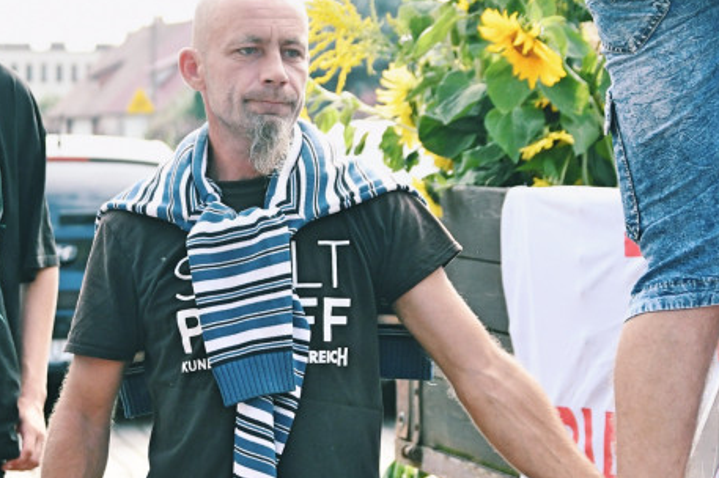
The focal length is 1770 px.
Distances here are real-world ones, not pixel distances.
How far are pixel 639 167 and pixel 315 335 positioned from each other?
0.62 m

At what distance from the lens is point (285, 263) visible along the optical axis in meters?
2.85

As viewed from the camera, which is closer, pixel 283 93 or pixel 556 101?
pixel 283 93

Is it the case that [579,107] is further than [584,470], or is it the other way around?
[579,107]

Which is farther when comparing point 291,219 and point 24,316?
point 24,316

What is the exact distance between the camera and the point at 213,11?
3052mm

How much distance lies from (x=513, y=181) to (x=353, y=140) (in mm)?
901

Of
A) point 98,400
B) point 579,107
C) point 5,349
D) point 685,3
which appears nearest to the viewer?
point 685,3

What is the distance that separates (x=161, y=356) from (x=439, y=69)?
2.41 meters

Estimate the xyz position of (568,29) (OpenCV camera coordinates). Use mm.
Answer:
(575, -580, 4993)

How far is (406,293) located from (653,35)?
0.63 m

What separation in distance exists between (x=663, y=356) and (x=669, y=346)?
0.05 ft

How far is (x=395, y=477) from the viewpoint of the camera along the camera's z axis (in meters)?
5.55

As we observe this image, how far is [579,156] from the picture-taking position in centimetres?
486

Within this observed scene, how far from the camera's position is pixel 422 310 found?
2.95m

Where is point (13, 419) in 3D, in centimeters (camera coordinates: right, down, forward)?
(-78, 41, 396)

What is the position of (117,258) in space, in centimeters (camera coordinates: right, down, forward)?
(-41, 3, 301)

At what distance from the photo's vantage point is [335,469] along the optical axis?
2.86 meters

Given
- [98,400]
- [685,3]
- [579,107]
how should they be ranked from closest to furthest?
[685,3]
[98,400]
[579,107]

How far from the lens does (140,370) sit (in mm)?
3059

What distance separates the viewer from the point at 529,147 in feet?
15.8

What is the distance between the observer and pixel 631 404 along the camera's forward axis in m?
2.56

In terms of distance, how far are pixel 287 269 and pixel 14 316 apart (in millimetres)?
1462
